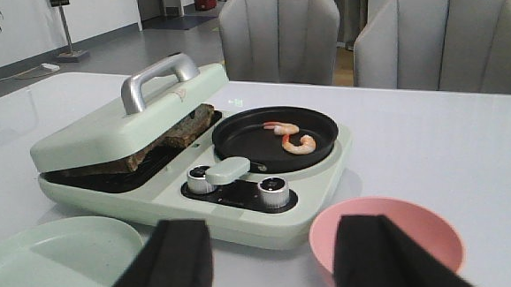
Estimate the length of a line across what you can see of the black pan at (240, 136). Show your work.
True size ≈ 15.6 cm
Opposite edges: (212, 139), (334, 139)
Apparent size = 334 - 212 = 122 px
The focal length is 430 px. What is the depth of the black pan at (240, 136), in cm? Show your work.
Depth = focal length * true size / apparent size = 430 * 15.6 / 122 = 55.0 cm
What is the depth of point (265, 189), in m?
0.441
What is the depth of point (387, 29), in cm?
127.8
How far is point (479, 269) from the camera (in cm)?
43.2
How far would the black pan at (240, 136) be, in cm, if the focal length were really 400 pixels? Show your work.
Depth = focal length * true size / apparent size = 400 * 15.6 / 122 = 51.1 cm
